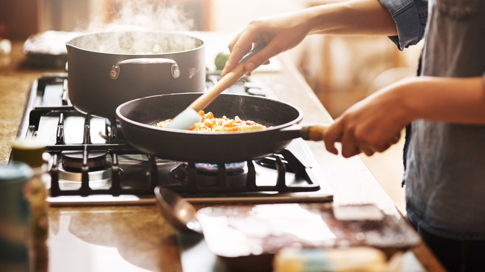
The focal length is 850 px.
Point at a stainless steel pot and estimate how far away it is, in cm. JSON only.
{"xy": [132, 68], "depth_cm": 145.0}
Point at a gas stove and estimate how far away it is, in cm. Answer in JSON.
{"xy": [137, 173], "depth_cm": 136.9}
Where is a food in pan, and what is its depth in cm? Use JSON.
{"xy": [219, 124], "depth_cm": 144.4}
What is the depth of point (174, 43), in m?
1.661
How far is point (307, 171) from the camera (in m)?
1.373
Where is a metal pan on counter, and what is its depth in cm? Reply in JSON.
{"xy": [213, 141], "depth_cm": 125.5}
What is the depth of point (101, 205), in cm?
125.9
